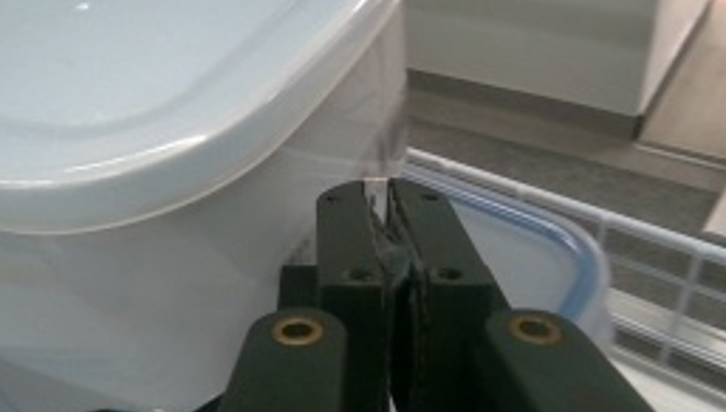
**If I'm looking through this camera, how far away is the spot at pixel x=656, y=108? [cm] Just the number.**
170.3

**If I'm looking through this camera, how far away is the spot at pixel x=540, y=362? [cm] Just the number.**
6.5

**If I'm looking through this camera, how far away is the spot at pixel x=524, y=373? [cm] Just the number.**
6.3

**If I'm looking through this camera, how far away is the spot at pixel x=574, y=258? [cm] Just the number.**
14.6

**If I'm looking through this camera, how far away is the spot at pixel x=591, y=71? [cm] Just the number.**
157.6

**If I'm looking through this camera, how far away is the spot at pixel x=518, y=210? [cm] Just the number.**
16.0

